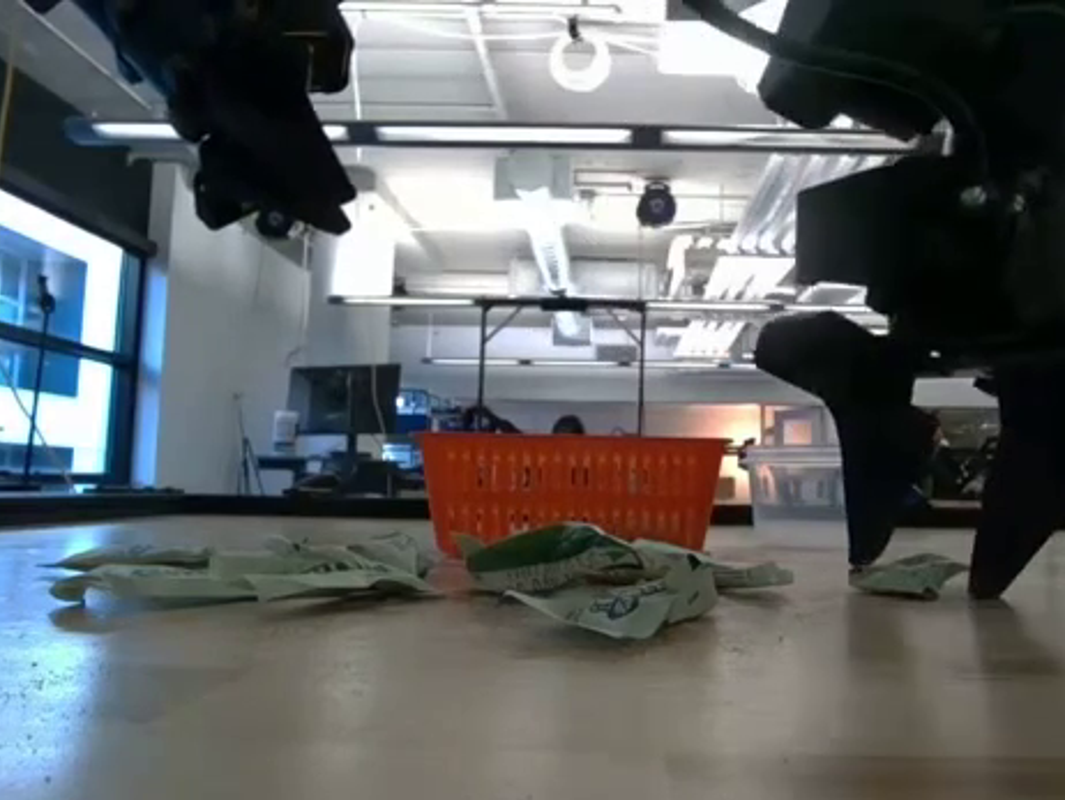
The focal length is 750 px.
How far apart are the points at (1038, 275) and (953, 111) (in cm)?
7.1
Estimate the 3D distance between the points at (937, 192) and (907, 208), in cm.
0.9
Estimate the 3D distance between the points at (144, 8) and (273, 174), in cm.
9.5
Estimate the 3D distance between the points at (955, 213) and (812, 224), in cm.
4.9
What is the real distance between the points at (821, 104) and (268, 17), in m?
0.280
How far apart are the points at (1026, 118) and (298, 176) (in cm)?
36.4
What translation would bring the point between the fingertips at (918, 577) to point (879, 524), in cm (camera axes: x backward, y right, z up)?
-2.4, -0.5, 1.5
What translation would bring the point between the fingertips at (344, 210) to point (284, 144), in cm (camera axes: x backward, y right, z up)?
3.2, -1.9, 2.5
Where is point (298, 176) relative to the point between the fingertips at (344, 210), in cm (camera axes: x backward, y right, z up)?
-1.9, -3.3, 2.5
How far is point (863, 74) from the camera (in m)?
0.261
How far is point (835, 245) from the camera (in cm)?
24.4
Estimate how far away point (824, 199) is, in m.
0.248
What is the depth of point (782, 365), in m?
0.324
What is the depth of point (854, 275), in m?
0.238
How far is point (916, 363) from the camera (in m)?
0.297
